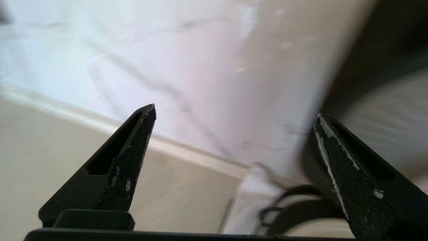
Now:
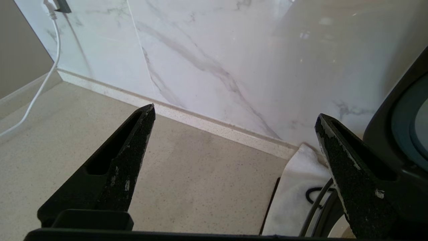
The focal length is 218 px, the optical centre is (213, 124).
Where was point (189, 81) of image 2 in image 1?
[141, 100]
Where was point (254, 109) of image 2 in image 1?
[207, 129]
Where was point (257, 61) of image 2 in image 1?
[206, 82]
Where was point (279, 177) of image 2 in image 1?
[232, 198]
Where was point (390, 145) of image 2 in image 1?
[320, 166]
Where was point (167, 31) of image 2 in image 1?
[115, 49]
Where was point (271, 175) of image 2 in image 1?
[225, 196]
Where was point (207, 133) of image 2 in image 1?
[162, 154]
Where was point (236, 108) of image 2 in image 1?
[189, 128]
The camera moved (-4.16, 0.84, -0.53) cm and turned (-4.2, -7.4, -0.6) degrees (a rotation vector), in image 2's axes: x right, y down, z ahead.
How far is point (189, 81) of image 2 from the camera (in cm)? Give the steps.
Same point in image 1: (141, 100)
Lens distortion: small
Corrected for the turn = (141, 100) rotated by (4.2, 7.4, 0.6) degrees = (171, 84)
Parallax in x = 171 − 189 = -18 px
Pixels from centre = 171 − 213 = -42 px
Depth = (focal length × move right − pixels from centre × move ahead) / parallax = (218 × (-4.16) − (-42) × (-0.53)) / (-18) = (-906.88 − 22.26) / (-18) = -929.14 / (-18) = 51.6 cm
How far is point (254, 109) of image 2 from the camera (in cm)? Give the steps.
Same point in image 1: (207, 129)
Lens distortion: small
Corrected for the turn = (207, 129) rotated by (4.2, 7.4, 0.6) degrees = (235, 113)
Parallax in x = 235 − 254 = -19 px
Pixels from centre = 235 − 213 = 22 px
Depth = (focal length × move right − pixels from centre × move ahead) / parallax = (218 × (-4.16) − 22 × (-0.53)) / (-19) = (-906.88 − (-11.66)) / (-19) = -895.22 / (-19) = 47.1 cm
